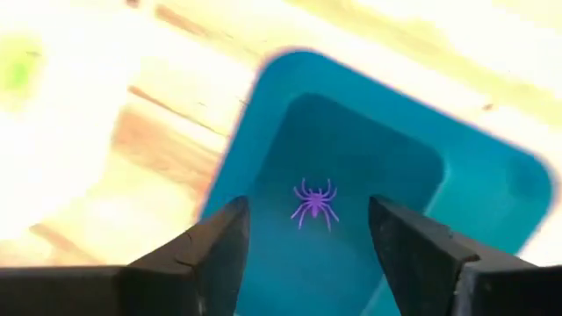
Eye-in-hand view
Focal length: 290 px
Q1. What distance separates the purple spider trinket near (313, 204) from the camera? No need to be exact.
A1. Roughly 0.18m from the viewpoint.

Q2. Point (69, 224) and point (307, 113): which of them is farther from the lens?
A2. Point (69, 224) is farther.

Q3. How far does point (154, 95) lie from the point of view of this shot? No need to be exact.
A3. About 0.18m from the camera.

